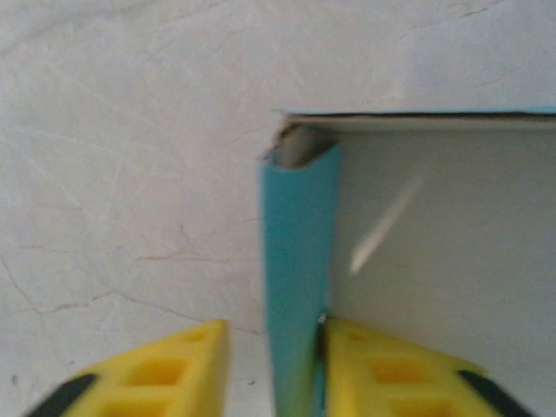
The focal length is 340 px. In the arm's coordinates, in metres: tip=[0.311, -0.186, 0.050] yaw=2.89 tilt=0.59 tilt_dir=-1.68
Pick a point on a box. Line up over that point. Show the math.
Box: at (410, 221)
Where the gripper would land: (283, 316)
Error right in the picture ≈ 0.046 m
Error up in the picture ≈ 0.034 m
Picture right, in the arm's axes = (cos(yaw), sin(yaw)) = (cos(2.89), sin(2.89)) = (-0.969, 0.249)
Picture up, in the arm's axes = (-sin(yaw), cos(yaw)) = (-0.249, -0.969)
Move = error right × picture right + error up × picture up = 0.046 × (-0.969, 0.249) + 0.034 × (-0.249, -0.969) = (-0.053, -0.021) m
New position = tip + move = (0.311, -0.186) + (-0.053, -0.021) = (0.258, -0.207) m
Length of the move = √((-0.053)² + (-0.021)²) = 0.057 m
Lined up to begin with (within 0.02 m)? 0.057 ≥ 0.02, so no
